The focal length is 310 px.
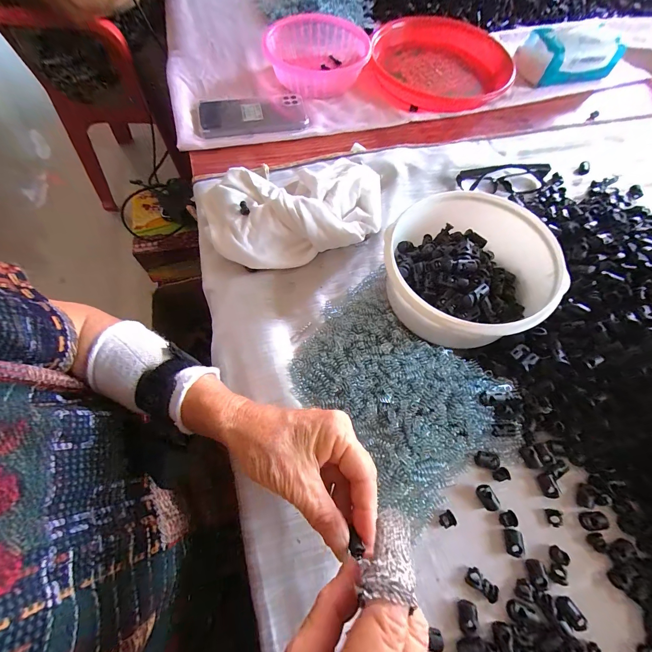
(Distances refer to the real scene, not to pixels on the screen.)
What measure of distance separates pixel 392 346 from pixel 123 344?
0.247 m

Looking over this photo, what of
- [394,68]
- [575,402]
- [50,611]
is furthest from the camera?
[394,68]

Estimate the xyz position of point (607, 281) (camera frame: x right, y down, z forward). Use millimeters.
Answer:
(278, -44, 305)

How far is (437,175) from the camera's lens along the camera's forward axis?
1.483 ft

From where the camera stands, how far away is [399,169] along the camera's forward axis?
433 mm

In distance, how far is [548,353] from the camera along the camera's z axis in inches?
11.70

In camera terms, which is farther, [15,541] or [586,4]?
[586,4]

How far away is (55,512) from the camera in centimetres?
19.9

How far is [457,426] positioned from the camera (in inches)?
11.43

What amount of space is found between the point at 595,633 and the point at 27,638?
387 mm

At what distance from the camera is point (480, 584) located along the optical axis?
0.254m

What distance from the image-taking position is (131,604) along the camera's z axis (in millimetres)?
217

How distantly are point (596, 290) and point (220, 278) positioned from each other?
1.312 ft

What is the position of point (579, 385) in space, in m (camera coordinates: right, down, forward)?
(0.239, 0.056, 0.290)

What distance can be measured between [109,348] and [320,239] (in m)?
0.235

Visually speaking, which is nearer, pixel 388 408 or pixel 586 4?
pixel 388 408

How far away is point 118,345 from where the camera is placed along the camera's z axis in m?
0.260

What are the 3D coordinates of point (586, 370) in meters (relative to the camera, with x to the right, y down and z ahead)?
(0.242, 0.042, 0.286)

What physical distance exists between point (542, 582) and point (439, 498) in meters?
0.099

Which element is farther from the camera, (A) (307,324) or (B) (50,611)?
(A) (307,324)

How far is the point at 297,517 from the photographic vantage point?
265 mm

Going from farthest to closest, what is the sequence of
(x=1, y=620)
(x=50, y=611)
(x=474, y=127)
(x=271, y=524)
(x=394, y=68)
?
(x=394, y=68)
(x=474, y=127)
(x=271, y=524)
(x=50, y=611)
(x=1, y=620)

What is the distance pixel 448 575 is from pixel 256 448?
0.206m
